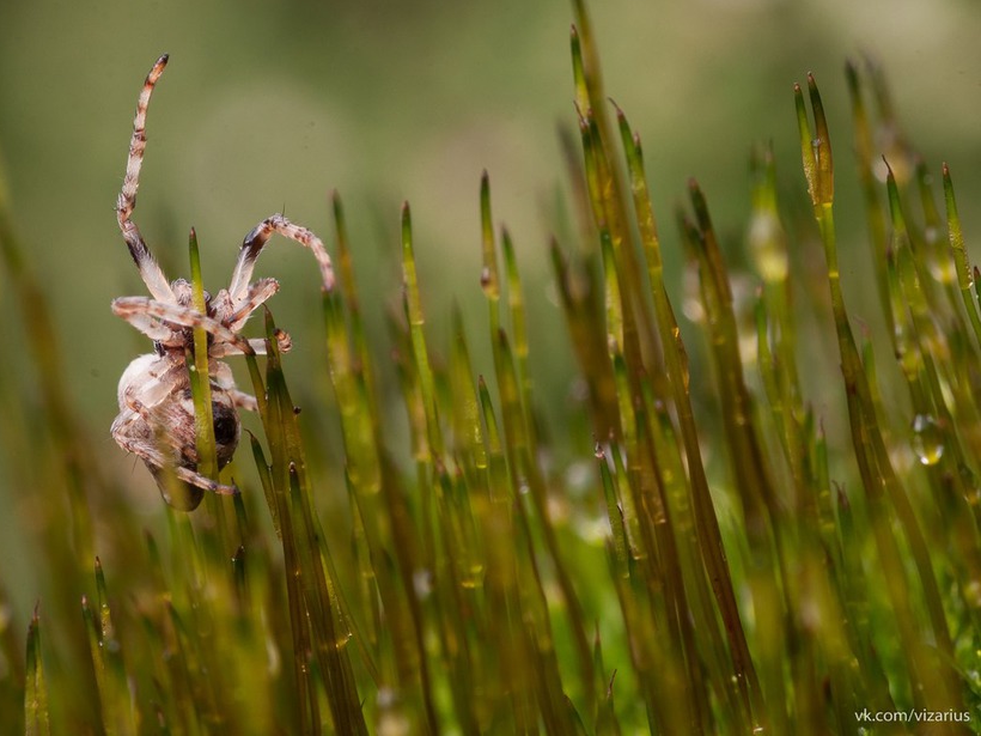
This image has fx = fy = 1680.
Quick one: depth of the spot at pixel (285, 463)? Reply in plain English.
From where the picture was taken, the spot at pixel (285, 463) is about 0.038 metres away.
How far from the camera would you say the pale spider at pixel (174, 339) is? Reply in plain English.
The range from the camera to the pale spider at pixel (174, 339) is 0.046 metres.
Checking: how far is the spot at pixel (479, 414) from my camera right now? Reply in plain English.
In this image, the depth of the spot at pixel (479, 414) is roughly 0.040 metres.
